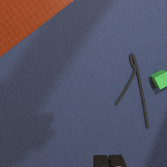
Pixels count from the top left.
The TCP, moving up or down in the tool frame to center on the block seen at (161, 79), needs to go 2.0 cm up.
To be level with the block seen at (161, 79), the gripper must still advance 26.4 cm.
Relative to the jaws, the side-to-side position of the block seen at (161, 79) is 15.0 cm to the right.
